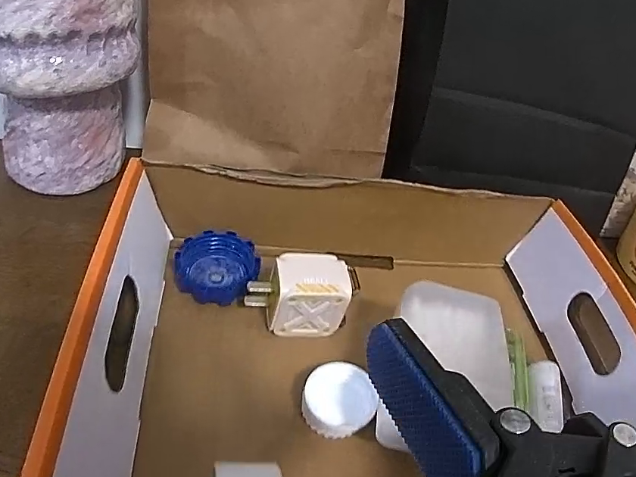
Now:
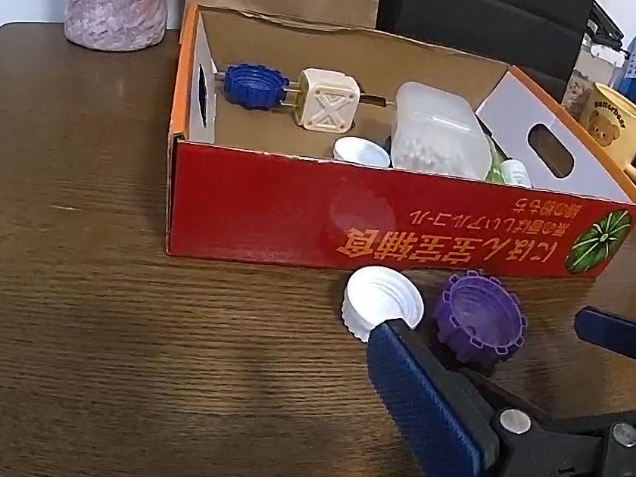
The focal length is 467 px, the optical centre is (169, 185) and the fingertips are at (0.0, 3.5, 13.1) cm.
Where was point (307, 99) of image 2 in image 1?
[279, 306]
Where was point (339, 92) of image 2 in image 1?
[323, 297]
